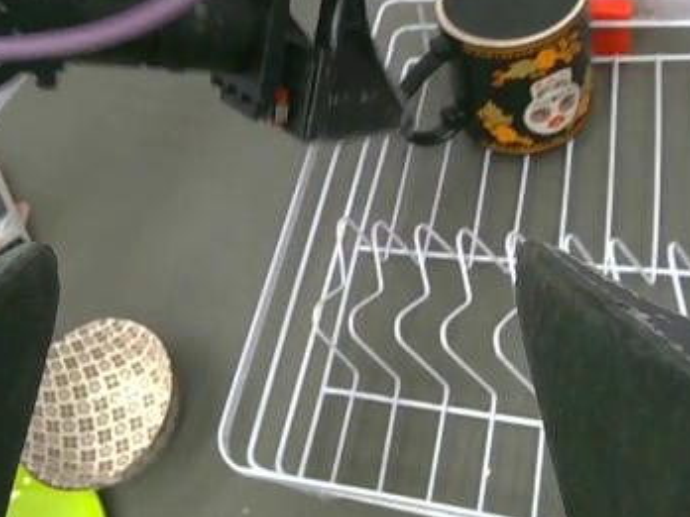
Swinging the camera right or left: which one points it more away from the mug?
left
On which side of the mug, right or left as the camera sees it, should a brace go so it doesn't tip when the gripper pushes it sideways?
right
